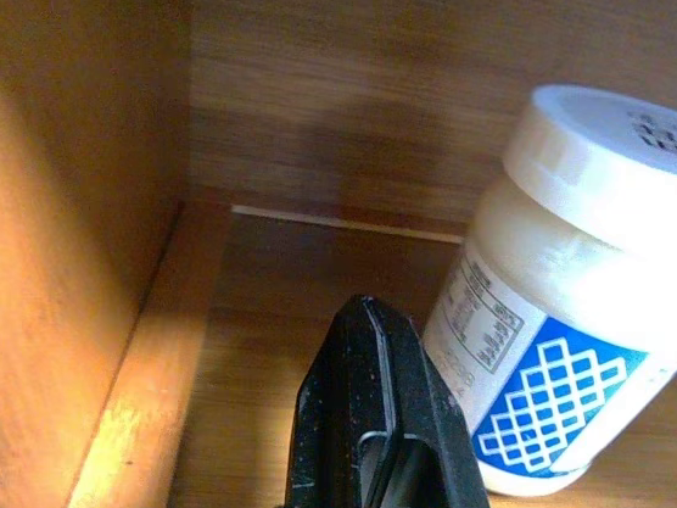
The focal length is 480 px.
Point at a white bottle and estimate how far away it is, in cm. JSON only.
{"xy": [581, 296], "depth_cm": 11.0}
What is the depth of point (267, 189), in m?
0.26
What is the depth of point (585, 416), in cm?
12.8
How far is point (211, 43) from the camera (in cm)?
21.4
